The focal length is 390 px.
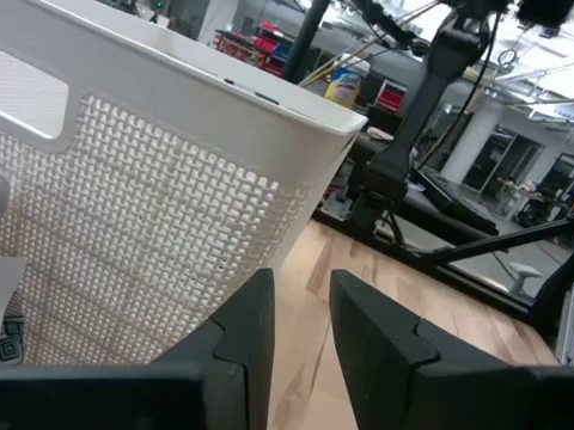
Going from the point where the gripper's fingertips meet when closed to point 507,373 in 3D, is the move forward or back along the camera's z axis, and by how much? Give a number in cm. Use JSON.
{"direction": "back", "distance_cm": 6.9}

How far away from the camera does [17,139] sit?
15.9 centimetres

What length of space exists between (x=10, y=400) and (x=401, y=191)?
2.391 feet

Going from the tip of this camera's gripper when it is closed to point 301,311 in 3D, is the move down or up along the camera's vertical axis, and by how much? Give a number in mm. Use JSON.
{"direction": "down", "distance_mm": 94}

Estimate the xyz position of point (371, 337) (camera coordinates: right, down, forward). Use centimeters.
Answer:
(1.6, 2.4, 7.6)

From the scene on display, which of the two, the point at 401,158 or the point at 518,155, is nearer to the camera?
the point at 401,158

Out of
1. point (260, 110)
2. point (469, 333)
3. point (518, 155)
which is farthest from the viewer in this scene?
point (518, 155)

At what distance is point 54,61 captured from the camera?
0.470 ft

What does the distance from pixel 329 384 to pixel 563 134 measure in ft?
15.140

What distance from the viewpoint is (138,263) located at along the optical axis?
0.163 meters

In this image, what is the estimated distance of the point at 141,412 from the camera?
0.116ft

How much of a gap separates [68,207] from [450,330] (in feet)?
1.856

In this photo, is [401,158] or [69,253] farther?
[401,158]

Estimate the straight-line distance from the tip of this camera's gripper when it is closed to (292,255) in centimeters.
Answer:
49.1

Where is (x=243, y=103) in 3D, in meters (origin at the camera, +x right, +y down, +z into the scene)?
(-0.015, -0.037, 0.129)

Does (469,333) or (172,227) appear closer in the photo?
(172,227)

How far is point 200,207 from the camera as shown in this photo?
0.147 meters

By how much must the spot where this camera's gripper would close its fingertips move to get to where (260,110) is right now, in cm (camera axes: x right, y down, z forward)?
(-1.4, -5.5, 1.9)

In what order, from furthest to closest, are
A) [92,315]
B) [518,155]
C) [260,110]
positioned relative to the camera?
[518,155] → [92,315] → [260,110]

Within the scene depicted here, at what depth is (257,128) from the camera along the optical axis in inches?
5.15

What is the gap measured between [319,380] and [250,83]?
1.145 ft

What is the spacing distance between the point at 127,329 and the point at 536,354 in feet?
2.231

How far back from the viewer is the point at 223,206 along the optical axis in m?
0.144

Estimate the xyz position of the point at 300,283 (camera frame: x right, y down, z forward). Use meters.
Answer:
(0.018, 0.093, 0.524)

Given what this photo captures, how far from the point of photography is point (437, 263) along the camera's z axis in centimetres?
78.6

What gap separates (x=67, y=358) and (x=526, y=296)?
89.5cm

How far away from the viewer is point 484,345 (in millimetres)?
580
